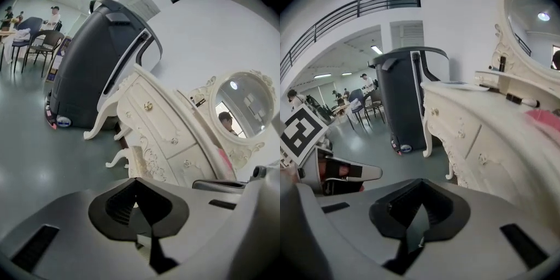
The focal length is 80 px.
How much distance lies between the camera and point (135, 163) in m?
0.47

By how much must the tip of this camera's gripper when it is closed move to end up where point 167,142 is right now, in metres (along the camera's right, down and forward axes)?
(0.096, -0.045, 0.174)

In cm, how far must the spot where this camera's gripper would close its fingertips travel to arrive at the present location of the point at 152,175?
22.3

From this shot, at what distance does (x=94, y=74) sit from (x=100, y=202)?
65.9 centimetres

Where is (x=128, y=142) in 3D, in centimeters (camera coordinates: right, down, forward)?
(-13.9, 2.3, 96.9)

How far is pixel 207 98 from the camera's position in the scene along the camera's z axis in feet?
1.54

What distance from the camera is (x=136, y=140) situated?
88.9 centimetres

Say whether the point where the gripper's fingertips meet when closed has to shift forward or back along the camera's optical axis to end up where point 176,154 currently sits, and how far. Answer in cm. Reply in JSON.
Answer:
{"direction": "forward", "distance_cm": 15.6}

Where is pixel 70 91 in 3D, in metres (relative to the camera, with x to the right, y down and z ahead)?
(-0.470, -0.338, 0.410)

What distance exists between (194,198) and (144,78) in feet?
1.33

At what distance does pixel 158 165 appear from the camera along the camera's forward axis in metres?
0.29

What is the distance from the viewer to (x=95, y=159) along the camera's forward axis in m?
0.69

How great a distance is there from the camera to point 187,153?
24.6 cm

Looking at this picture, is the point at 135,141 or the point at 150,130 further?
the point at 135,141

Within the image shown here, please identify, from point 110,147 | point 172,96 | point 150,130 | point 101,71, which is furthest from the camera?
point 110,147

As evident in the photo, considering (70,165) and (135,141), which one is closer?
(70,165)

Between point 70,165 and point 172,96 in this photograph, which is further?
point 70,165

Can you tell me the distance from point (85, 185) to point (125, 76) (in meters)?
0.90

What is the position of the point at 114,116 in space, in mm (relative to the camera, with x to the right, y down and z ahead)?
(-278, -263, 864)

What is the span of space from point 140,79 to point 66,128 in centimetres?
77.2

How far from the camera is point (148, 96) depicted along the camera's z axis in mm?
308

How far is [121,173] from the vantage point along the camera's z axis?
0.80 m

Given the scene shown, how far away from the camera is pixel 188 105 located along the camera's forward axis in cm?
46.5

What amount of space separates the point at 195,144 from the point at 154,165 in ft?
0.52

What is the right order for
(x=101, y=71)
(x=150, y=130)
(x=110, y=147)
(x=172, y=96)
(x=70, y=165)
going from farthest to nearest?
(x=110, y=147)
(x=70, y=165)
(x=101, y=71)
(x=150, y=130)
(x=172, y=96)

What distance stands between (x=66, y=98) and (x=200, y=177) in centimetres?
85.3

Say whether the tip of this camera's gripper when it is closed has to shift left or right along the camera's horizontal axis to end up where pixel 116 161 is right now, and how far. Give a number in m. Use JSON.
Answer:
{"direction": "left", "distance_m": 0.189}
